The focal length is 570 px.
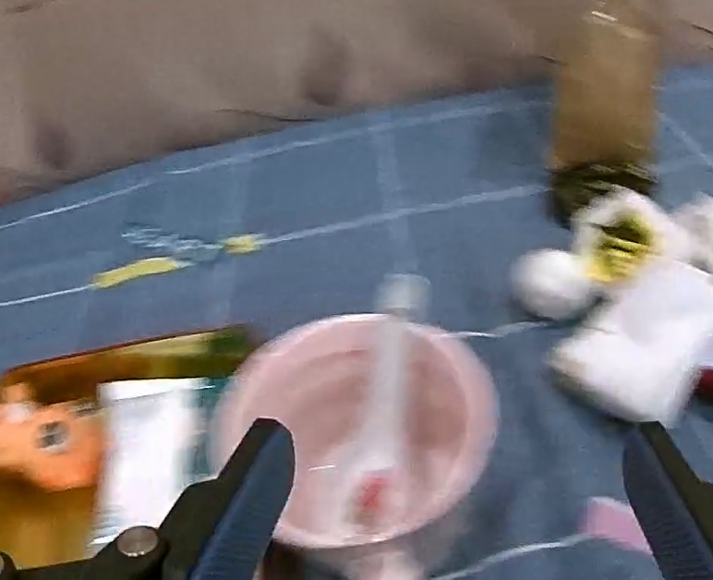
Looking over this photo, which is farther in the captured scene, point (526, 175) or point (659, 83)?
point (659, 83)

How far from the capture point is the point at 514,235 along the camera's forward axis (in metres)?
0.36

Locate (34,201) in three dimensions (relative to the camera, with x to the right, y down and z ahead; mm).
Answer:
(-348, -88, 530)

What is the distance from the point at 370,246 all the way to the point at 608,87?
0.636 feet

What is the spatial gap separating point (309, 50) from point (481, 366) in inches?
13.30

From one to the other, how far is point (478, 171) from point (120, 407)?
29.9 centimetres

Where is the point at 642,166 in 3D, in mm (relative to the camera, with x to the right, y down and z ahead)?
(204, -90, 364)

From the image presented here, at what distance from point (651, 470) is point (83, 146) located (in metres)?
0.56

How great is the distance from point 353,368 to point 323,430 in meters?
0.03

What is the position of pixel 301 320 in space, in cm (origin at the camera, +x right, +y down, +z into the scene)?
(-3.3, 1.8, 34.1)

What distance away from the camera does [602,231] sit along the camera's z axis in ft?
0.94

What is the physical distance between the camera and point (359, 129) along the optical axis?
1.609 feet

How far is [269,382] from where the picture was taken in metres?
0.22

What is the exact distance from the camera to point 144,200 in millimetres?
480

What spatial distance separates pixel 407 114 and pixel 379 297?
22.7 centimetres

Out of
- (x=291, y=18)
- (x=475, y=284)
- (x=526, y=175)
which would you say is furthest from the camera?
(x=291, y=18)

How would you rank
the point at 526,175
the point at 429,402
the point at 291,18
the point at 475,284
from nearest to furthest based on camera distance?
the point at 429,402 → the point at 475,284 → the point at 526,175 → the point at 291,18

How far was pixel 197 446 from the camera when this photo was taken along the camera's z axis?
25.3 cm

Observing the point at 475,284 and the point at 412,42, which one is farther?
the point at 412,42

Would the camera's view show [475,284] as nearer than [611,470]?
No

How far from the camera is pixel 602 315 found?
0.849 feet

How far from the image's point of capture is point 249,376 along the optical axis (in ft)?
0.71

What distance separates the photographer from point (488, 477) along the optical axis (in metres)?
0.24
